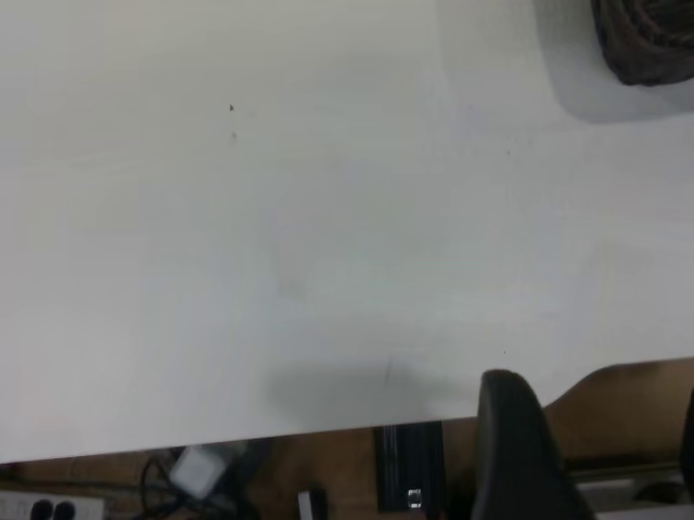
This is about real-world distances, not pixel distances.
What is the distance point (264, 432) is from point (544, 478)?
1.205ft

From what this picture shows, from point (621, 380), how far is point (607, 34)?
0.970m

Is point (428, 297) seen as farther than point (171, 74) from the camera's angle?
No

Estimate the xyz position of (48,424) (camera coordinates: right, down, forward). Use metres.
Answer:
(-0.204, 0.104, 0.446)

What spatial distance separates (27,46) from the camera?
1.594 ft

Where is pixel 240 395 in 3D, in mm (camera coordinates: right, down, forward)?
(-76, 85, 441)

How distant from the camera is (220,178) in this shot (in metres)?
0.464

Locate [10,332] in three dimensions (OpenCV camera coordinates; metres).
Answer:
(-0.234, 0.044, 0.457)

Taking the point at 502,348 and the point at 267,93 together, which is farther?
the point at 267,93

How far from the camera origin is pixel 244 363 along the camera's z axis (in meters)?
0.444

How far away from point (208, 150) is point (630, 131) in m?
0.289

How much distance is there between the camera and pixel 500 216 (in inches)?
17.66

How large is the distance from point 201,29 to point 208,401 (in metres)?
0.263

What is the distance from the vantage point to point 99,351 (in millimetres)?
451

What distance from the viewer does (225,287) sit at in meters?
0.452

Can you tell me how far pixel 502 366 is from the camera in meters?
0.433

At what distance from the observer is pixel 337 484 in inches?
51.84

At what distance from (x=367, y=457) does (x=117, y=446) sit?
932mm

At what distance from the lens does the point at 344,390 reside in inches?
17.22

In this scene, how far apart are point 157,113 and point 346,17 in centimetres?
15.0
